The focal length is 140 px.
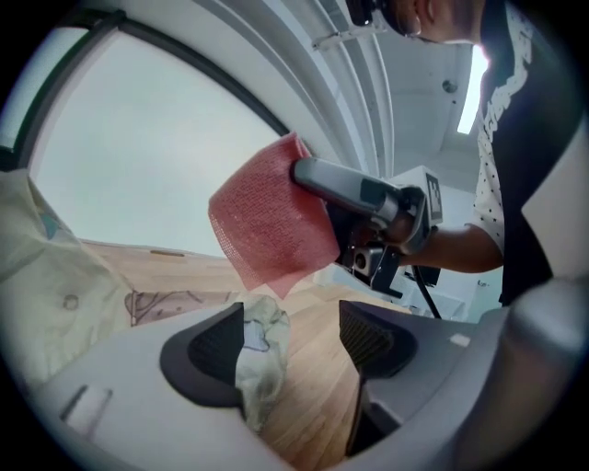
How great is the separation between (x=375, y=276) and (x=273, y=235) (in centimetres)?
11.0

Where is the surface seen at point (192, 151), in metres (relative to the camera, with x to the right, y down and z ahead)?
(-0.562, -0.471, 0.610)

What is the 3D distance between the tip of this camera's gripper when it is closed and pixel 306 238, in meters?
0.055

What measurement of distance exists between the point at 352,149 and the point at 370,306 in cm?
164.5

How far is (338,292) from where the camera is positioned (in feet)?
1.801

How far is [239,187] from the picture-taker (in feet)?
0.372

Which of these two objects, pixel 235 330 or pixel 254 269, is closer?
pixel 235 330

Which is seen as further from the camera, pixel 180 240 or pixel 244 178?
pixel 180 240

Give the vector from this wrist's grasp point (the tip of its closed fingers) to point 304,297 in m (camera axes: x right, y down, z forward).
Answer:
(0.027, 0.146, 0.310)

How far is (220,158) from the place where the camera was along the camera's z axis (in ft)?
2.453

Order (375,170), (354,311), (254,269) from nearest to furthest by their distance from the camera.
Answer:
(354,311) → (254,269) → (375,170)

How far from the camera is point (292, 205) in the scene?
0.399 feet

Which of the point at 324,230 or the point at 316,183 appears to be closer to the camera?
the point at 316,183

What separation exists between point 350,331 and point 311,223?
92 millimetres

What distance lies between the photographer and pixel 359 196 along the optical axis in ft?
0.353

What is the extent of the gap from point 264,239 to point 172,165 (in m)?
0.832

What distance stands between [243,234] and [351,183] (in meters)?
0.104

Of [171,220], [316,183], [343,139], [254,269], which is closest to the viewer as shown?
[316,183]

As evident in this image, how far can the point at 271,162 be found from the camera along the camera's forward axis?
111 millimetres

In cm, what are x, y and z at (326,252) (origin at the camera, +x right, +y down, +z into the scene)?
(3.4, 1.8, 14.0)

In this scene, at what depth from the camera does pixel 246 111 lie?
75.9 cm

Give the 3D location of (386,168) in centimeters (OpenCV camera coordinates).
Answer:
(109.7, -78.0, 136.0)

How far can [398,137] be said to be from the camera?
143.0 centimetres

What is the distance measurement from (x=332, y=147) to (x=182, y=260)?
1.334m

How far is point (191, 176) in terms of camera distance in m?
0.650

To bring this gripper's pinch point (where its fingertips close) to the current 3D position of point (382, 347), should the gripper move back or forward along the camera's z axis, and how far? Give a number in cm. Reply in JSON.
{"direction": "back", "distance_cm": 6.4}

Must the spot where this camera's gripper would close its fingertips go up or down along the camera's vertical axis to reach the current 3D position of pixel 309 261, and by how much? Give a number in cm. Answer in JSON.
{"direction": "up", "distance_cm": 2.7}
